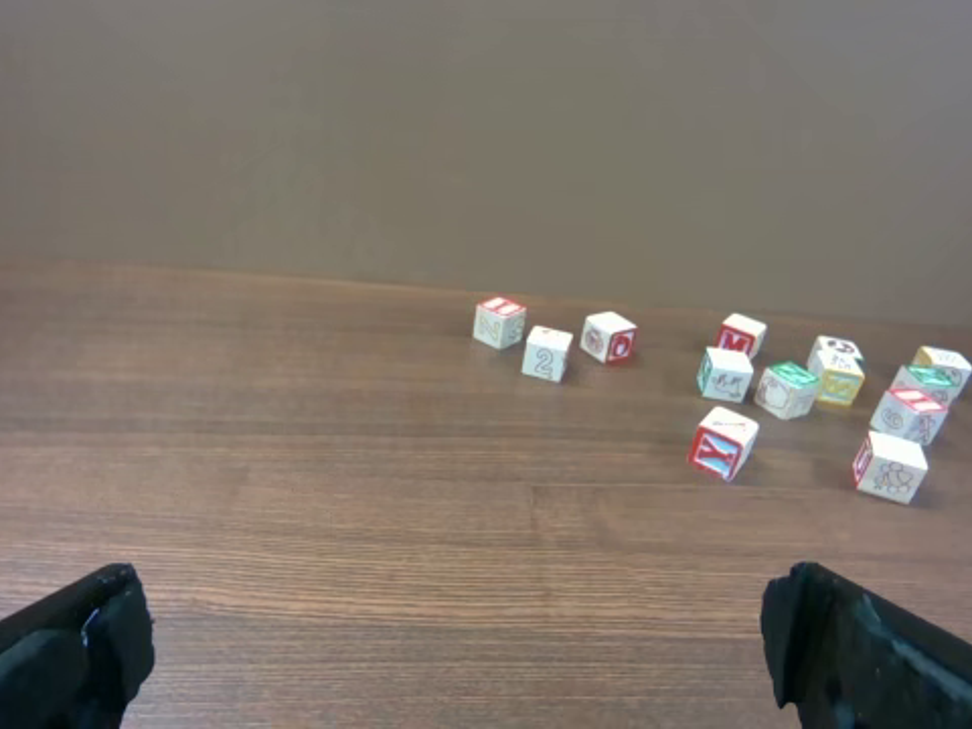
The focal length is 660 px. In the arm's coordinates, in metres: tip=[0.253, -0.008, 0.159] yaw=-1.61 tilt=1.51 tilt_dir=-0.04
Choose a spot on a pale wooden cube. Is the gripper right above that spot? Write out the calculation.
Pale wooden cube: at (892, 466)
Going straight down, the gripper lands: below the image
Gap right in the image ≈ 0.275 m
Gap up in the image ≈ 0.253 m
Image right, in the arm's axes = (cos(yaw), sin(yaw)) = (cos(-1.61), sin(-1.61)) = (-0.039, -0.999)
Image up, in the arm's axes = (-sin(yaw), cos(yaw)) = (0.999, -0.039)
Move = gap right × image right + gap up × image up = 0.275 × (-0.039, -0.999) + 0.253 × (0.999, -0.039) = (0.242, -0.285) m
New position = tip + move = (0.253, -0.008) + (0.242, -0.285) = (0.495, -0.293) m
Length of the move = √(0.242² + (-0.285)²) = 0.374 m
Lined up (within 0.02 m)? 0.374 ≥ 0.02, so no
